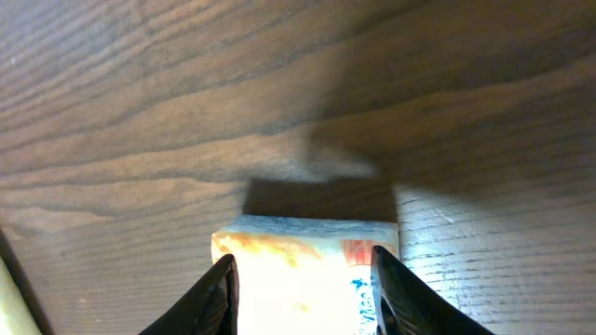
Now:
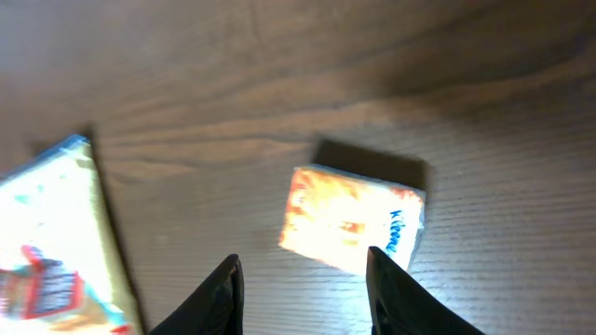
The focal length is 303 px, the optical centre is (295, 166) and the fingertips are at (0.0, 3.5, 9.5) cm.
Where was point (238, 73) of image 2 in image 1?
[134, 88]
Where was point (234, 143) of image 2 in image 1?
[145, 184]
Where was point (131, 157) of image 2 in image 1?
[25, 204]
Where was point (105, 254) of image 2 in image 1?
[14, 332]
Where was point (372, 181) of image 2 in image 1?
[317, 236]
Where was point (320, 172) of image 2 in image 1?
[243, 236]
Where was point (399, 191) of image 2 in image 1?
[354, 246]
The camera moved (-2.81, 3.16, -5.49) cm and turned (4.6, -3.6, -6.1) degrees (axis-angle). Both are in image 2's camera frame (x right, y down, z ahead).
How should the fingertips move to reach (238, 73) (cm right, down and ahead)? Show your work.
In image 1: (134, 88)
Lens distortion: small
Without the rotation = (134, 88) rotated by (-4.6, 3.6, 6.1) degrees = (168, 101)
Parallax in x = 168 - 238 = -70 px
Pixels from centre = 168 - 295 = -127 px
Depth = (focal length · move right - pixels from centre · move ahead) / parallax = (303 · (-2.81) - (-127) · (-5.49)) / (-70) = (-851.43 - 697.23) / (-70) = -1548.66 / (-70) = 22.1 cm
Right of the camera = (x - centre x) · depth / focal length = (238 - 295) · 22.1 / 303 = -4.2 cm
Down from the camera = (y - centre y) · depth / focal length = (73 - 166) · 22.1 / 303 = -6.8 cm
Offset = (right, down, depth) - fingertips = (-4.2, -6.8, 22.1) - (0.0, 3.5, 9.5) = (-4.2, -10.3, 12.6) cm
If I closed now, would that point be between the fingertips? no
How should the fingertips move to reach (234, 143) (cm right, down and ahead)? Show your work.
In image 1: (145, 184)
Lens distortion: small
Without the rotation = (145, 184) rotated by (-4.6, 3.6, 6.1) degrees = (165, 193)
Parallax in x = 165 - 234 = -69 px
Pixels from centre = 165 - 295 = -130 px
Depth = (focal length · move right - pixels from centre · move ahead) / parallax = (303 · (-2.81) - (-130) · (-5.49)) / (-69) = (-851.43 - 713.7) / (-69) = -1565.13 / (-69) = 22.7 cm
Right of the camera = (x - centre x) · depth / focal length = (234 - 295) · 22.7 / 303 = -4.6 cm
Down from the camera = (y - centre y) · depth / focal length = (143 - 166) · 22.7 / 303 = -1.7 cm
Offset = (right, down, depth) - fingertips = (-4.6, -1.7, 22.7) - (0.0, 3.5, 9.5) = (-4.6, -5.2, 13.2) cm
If I closed now, would that point be between the fingertips? no
